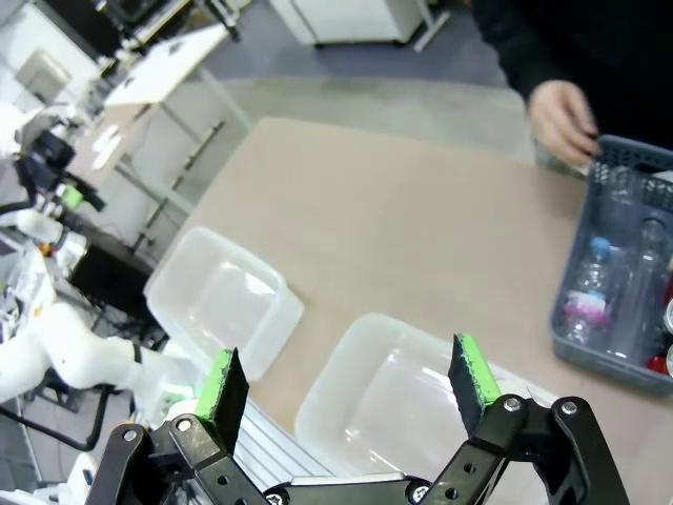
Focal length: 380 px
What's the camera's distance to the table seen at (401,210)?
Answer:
It's roughly 68.5 cm from the lens.
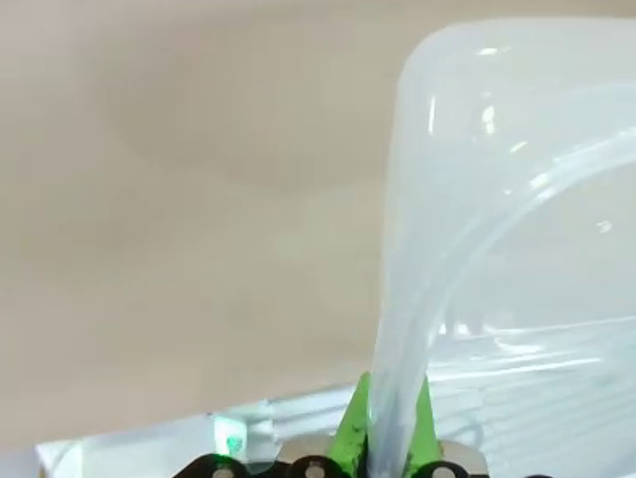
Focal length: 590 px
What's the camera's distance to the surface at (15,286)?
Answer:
It's roughly 29.2 cm from the lens.
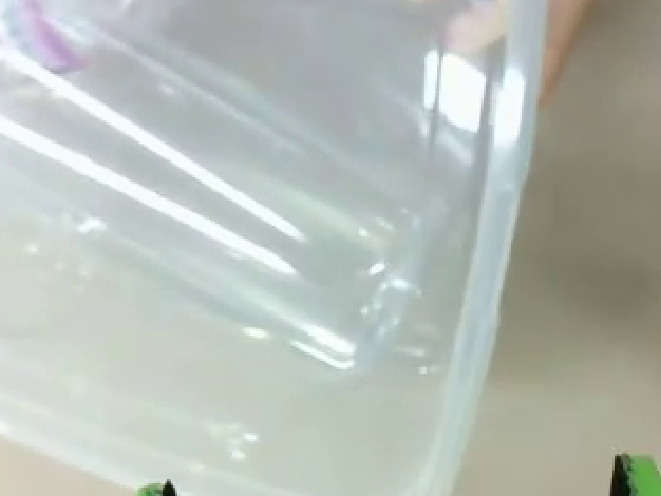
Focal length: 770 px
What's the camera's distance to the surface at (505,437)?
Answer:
It's roughly 36.0 cm from the lens.
